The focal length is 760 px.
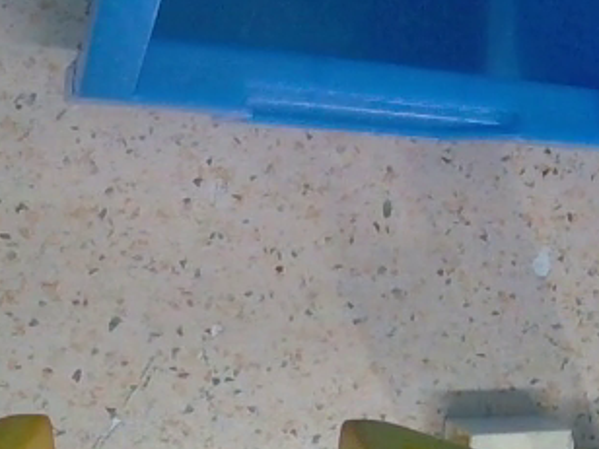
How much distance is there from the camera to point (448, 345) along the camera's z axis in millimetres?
267

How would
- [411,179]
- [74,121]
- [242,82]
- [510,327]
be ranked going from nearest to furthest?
[242,82]
[74,121]
[411,179]
[510,327]

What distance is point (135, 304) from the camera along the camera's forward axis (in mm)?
224

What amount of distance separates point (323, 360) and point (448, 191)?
0.229ft

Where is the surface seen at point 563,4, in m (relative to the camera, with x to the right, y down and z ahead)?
(0.077, -0.065, 0.234)

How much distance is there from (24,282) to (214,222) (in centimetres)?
6.0

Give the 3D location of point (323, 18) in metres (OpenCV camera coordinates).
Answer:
(0.007, -0.064, 0.235)

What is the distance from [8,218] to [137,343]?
0.175ft

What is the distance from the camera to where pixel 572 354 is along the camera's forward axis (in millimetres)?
287

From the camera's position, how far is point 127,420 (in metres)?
0.226

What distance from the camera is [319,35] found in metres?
0.235

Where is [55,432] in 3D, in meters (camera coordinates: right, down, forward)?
(-0.072, 0.061, 0.218)

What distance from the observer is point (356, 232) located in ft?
0.820

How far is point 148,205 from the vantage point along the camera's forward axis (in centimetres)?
22.3

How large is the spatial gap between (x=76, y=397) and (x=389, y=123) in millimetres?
120

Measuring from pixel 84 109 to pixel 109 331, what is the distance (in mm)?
66

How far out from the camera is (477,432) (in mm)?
262

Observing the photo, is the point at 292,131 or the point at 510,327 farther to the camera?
the point at 510,327

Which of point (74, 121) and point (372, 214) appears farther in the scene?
point (372, 214)

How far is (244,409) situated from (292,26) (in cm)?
12.0

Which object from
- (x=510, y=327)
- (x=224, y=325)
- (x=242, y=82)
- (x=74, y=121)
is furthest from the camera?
(x=510, y=327)

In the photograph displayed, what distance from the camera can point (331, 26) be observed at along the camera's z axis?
23.6 cm

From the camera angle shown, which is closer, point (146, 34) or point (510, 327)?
point (146, 34)
